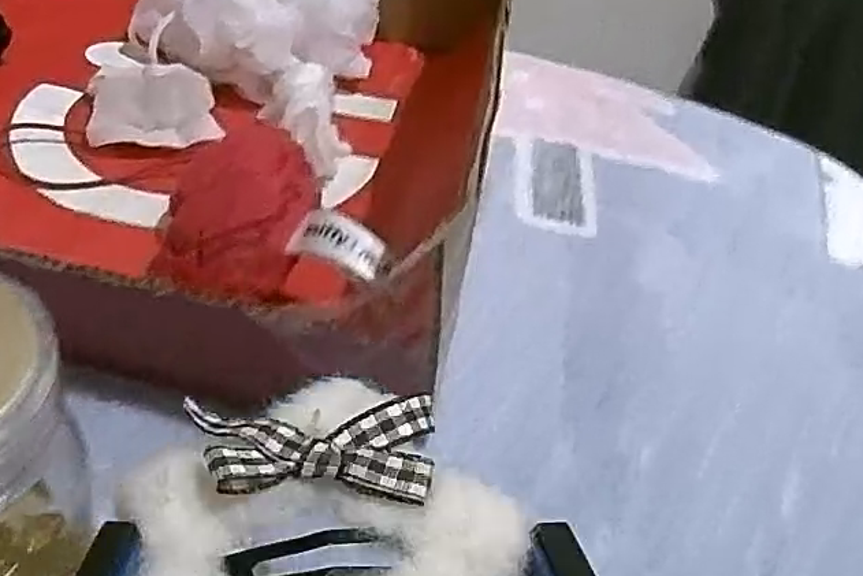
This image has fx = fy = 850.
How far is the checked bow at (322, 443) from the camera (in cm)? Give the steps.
Actual size ≈ 3.3 cm
Endpoints: (204, 436), (423, 450)
Size in the image = √((423 − 204)² + (450 − 436)²) = 219 px
Distance = focal length × actual size / size in the image = 850 × 3.3 / 219 = 12.8 cm
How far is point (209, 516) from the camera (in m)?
0.115
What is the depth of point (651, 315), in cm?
25.9
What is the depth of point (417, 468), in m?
0.114
